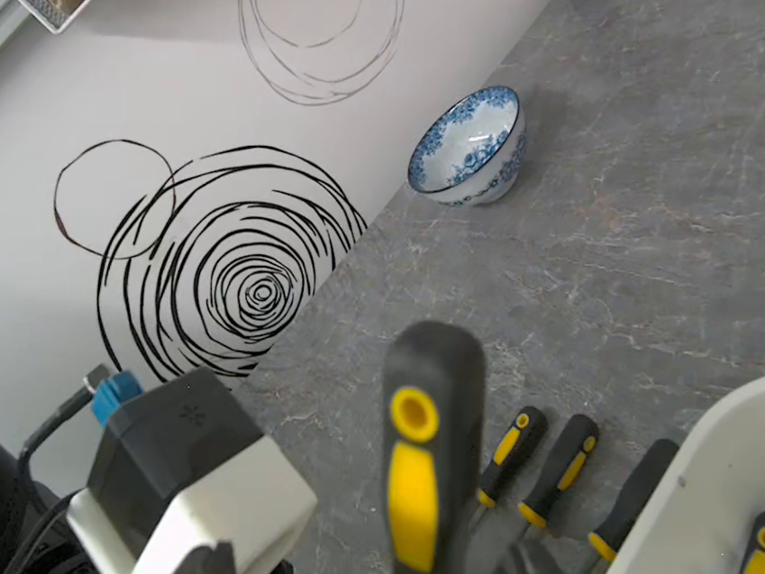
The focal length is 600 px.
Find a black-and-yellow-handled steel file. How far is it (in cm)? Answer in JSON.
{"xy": [432, 369], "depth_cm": 9.2}
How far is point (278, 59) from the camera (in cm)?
66.8
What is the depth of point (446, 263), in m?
0.537
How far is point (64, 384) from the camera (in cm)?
64.7
